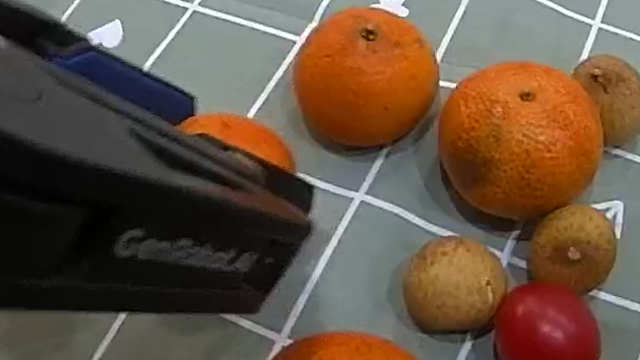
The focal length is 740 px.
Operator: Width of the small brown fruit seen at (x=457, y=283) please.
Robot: Something like 2.7 cm.
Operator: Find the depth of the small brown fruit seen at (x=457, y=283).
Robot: Depth: 18.7 cm.
